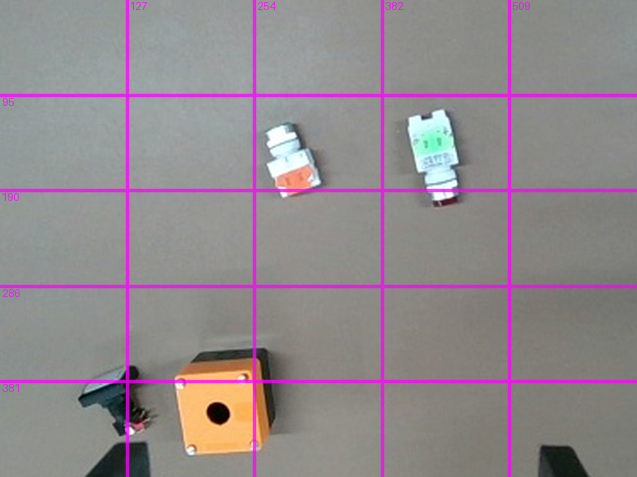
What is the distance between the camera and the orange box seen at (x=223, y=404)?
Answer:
Its depth is about 0.618 m.
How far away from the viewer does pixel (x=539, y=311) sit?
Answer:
Close to 0.611 m.
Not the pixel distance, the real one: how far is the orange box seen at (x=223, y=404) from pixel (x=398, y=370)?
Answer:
Somewhere around 0.168 m.
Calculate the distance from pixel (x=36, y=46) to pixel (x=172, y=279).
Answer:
Straight line: 0.250 m.
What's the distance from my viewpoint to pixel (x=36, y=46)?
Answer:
The camera is 0.637 m from pixel (x=36, y=46).
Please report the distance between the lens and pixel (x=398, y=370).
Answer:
Close to 0.641 m.
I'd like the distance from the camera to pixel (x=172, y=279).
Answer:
0.658 m or so.
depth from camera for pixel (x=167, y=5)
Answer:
0.613 m.
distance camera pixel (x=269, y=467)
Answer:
Looks like 0.678 m.
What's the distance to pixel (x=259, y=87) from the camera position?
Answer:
That's 0.614 m.
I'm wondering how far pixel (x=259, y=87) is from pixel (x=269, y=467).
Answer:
I get 0.378 m.
